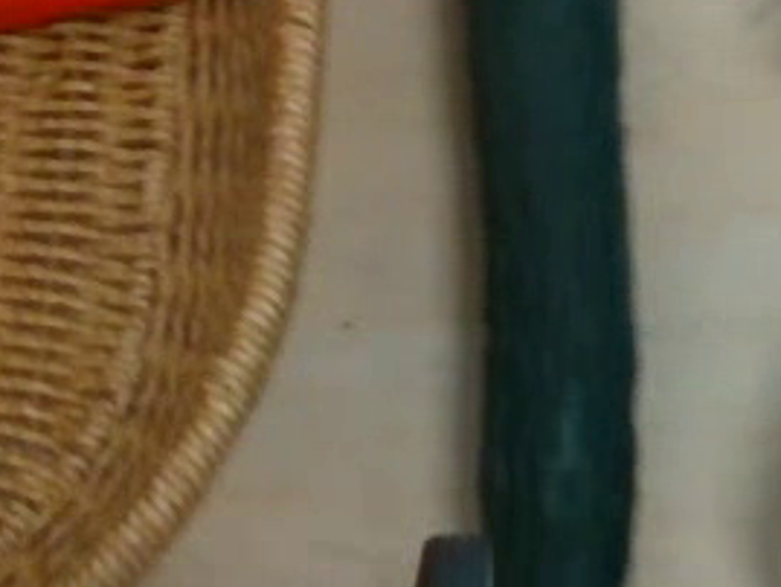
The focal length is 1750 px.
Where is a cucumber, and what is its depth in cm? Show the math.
Location: (558, 472)
Edges: (484, 226), (626, 218)
Apparent size = √((626 - 484)² + (226 - 218)²) = 142 px
Actual size ≈ 3.2 cm
Distance from the camera = focal length × actual size / apparent size = 1750 × 3.2 / 142 = 39.4 cm
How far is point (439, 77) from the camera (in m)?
0.427
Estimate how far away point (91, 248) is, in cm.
41.2
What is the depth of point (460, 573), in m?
0.168
